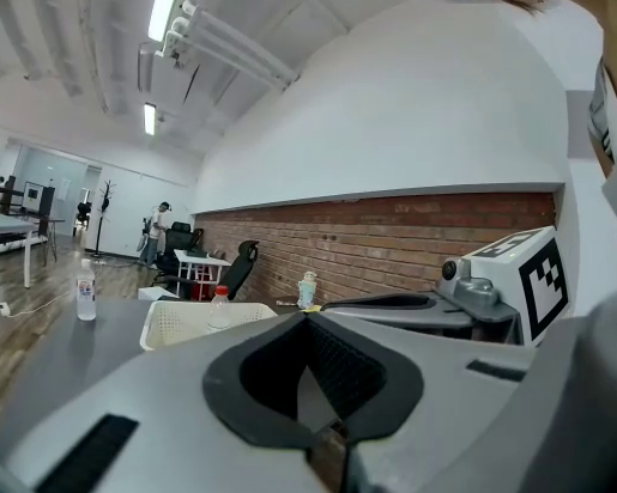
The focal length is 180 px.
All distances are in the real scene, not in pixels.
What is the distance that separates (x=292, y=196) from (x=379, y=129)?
2.280 ft

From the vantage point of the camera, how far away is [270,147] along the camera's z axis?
1562 mm

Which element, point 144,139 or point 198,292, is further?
point 144,139

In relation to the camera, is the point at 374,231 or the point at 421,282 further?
the point at 374,231

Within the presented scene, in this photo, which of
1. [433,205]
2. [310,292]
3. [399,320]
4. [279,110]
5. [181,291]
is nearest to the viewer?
[399,320]

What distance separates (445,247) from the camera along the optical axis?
68.7cm

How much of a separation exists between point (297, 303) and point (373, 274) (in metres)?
0.475

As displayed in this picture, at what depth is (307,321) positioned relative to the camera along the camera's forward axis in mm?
106

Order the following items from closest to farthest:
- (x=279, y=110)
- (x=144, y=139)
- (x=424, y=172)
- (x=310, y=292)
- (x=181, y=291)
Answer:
(x=424, y=172), (x=310, y=292), (x=279, y=110), (x=181, y=291), (x=144, y=139)

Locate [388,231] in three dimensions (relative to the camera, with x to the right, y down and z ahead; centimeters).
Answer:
(40.8, -7.0, 88.0)

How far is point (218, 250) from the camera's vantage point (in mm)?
2328

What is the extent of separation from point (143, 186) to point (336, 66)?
491.0cm

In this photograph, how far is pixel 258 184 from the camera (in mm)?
1615

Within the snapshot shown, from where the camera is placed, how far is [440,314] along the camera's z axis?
116mm

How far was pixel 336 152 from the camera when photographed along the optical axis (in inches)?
38.96

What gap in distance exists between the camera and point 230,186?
2180mm

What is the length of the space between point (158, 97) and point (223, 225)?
2.192 m

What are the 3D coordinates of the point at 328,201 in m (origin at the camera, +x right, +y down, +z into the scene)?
(0.134, -0.292, 1.152)

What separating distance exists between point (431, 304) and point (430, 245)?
744 millimetres

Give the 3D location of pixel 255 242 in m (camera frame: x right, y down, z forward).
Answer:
(-0.429, -0.030, 1.442)

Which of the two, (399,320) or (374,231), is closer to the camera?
(399,320)

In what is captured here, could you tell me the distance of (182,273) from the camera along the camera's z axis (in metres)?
2.401

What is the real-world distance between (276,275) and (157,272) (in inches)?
134.80
